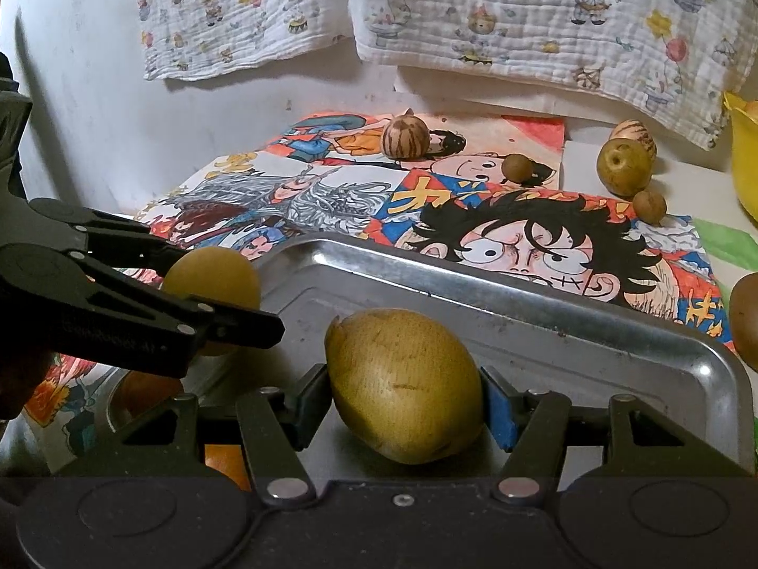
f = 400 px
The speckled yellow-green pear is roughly 48 millimeters across.
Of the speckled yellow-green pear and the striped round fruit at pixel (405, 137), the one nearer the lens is the speckled yellow-green pear.
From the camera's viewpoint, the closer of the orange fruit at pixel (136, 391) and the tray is the orange fruit.
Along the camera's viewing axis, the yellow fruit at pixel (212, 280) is 178 millimeters out.
